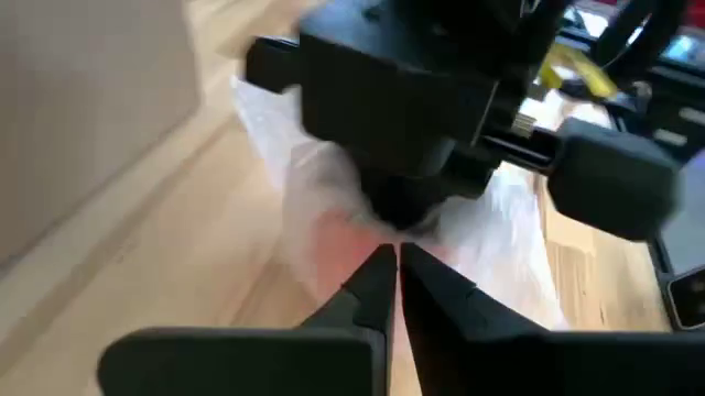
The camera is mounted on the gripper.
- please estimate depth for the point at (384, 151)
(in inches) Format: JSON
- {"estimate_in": 4.4}
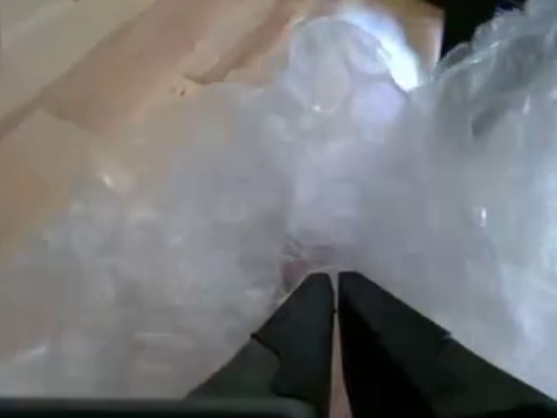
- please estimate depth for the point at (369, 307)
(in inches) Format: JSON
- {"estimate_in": 3.5}
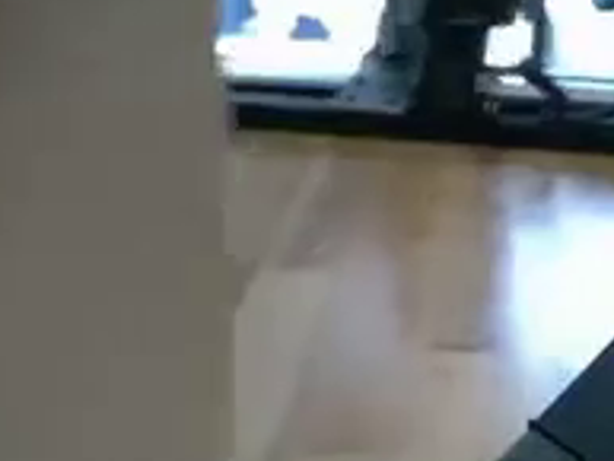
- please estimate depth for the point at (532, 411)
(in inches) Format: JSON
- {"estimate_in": 15.9}
